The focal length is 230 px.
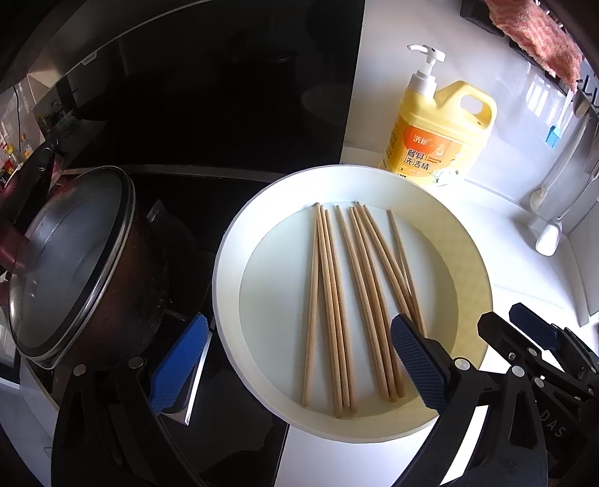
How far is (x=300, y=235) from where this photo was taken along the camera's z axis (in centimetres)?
27.6

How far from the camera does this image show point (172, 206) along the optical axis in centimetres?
32.6

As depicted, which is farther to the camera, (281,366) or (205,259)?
(205,259)

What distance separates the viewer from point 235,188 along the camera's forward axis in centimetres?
34.9

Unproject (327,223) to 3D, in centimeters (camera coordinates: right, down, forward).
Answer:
(3.4, -3.3, 28.5)

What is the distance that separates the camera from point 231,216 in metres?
0.32

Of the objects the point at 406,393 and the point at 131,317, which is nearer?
the point at 131,317

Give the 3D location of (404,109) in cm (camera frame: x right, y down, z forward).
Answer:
(13.1, -17.5, 22.7)

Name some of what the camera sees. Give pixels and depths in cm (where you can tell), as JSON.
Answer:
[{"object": "lidded pot", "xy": [71, 259]}, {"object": "wide white plate", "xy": [228, 285], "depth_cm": 20.7}]

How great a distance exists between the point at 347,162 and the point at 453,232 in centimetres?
22.4

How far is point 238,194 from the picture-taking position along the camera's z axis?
1.116 feet

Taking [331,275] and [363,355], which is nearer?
[363,355]

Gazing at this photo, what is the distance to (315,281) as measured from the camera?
0.24 metres

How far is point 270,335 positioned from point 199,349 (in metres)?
0.12

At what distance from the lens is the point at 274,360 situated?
7.89 inches

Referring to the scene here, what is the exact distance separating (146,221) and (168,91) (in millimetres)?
238

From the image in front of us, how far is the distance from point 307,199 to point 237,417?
269 millimetres

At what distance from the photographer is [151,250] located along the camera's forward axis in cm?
16.2
